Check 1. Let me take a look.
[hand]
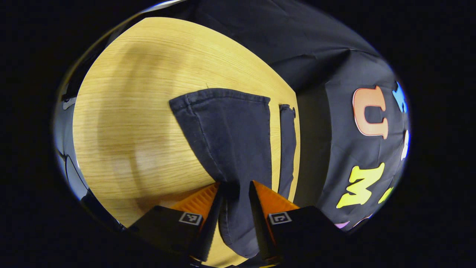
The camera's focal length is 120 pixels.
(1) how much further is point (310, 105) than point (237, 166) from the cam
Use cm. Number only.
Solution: 36.3
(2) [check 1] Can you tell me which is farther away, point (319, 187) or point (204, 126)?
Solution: point (319, 187)
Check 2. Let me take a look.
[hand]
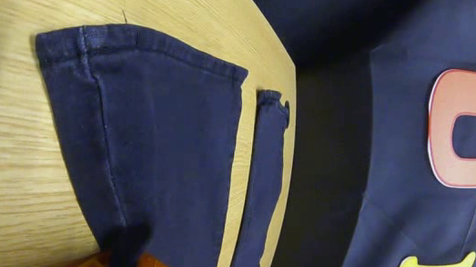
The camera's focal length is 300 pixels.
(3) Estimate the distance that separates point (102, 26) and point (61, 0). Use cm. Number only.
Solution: 2.3
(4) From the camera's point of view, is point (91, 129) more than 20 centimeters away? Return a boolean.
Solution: False
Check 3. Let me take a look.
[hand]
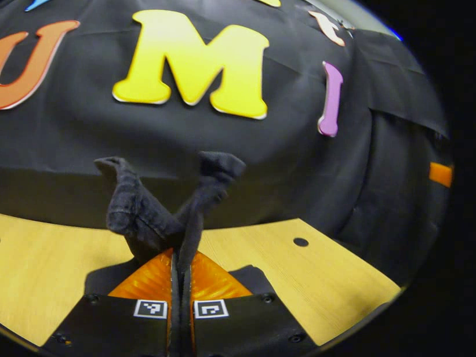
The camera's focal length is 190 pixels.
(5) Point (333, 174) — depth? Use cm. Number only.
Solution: 66.2
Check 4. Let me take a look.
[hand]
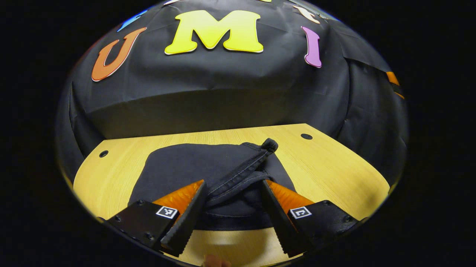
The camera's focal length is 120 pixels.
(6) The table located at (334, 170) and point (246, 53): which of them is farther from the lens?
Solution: point (246, 53)
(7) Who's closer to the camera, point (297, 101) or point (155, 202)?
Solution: point (155, 202)
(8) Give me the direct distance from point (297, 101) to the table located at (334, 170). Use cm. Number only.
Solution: 36.5
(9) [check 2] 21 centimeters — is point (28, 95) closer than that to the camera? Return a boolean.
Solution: True
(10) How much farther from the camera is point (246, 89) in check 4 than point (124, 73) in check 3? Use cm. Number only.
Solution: 14.0
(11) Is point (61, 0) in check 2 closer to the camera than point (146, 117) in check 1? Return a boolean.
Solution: False
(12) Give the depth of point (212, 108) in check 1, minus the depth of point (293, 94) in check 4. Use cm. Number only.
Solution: -32.2
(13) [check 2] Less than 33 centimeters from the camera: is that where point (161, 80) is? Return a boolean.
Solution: True
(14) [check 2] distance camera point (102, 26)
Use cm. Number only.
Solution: 10.9
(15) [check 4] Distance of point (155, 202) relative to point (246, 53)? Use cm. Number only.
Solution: 47.3
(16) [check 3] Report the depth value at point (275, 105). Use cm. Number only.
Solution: 43.3
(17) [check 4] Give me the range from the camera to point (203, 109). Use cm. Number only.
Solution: 39.2
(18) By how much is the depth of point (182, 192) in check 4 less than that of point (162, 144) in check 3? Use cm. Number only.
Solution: 22.7
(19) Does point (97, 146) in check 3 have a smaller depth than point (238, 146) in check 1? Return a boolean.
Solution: False
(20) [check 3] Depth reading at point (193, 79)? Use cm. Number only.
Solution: 31.8
